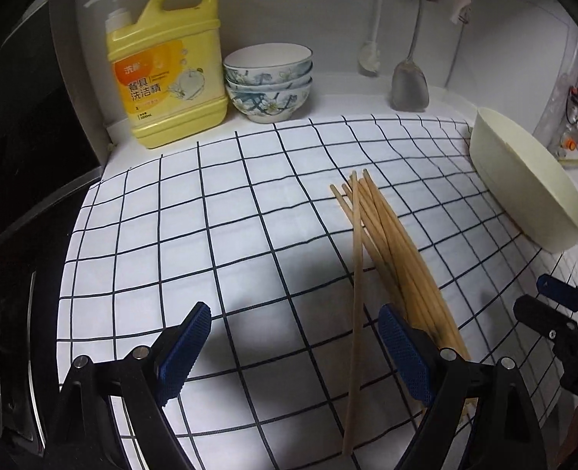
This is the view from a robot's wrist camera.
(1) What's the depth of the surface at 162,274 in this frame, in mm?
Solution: 171 mm
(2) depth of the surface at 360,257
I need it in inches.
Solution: 7.1 in
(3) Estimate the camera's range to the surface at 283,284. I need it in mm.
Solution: 169 mm
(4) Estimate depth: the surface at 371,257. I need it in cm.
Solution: 18.1 cm
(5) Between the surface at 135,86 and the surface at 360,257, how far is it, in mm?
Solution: 309 mm
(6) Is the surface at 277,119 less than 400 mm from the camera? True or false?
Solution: true
